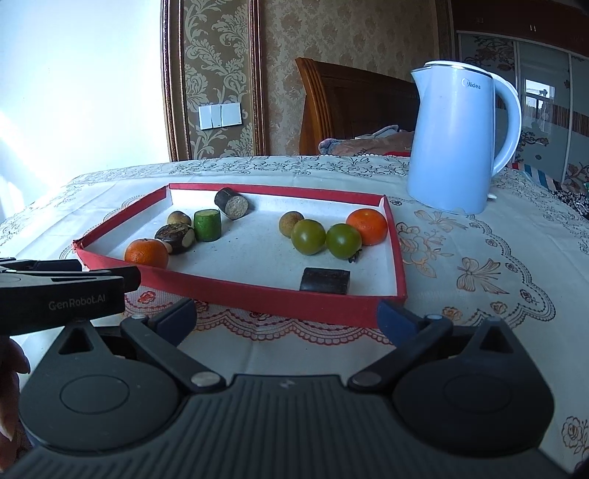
Prompt: how far is it the tan round fruit at column 291, row 224 to the pale blue kettle at column 457, row 140
Measure in millimetres. Roughly is fine. Digits only.
Response: 277

Prompt: how far is it pixel column 216, row 81 to pixel column 292, row 229
Measure in millimetres. Roughly is fine. Digits only.
Response: 870

Prompt: how far is it pixel column 261, row 94 to pixel column 411, row 170
Measure in millimetres. Roughly is fine. Digits only.
Response: 825

Prompt: how far is it pixel column 72, row 327 to pixel column 358, row 128
Measure in millimetres. Roughly is fine. Digits only.
Response: 1473

Prompt: If I'm looking through this camera, how far away is the pale blue kettle at column 457, row 140? Measure in millimetres. Roughly is fine. Digits only.
Response: 326

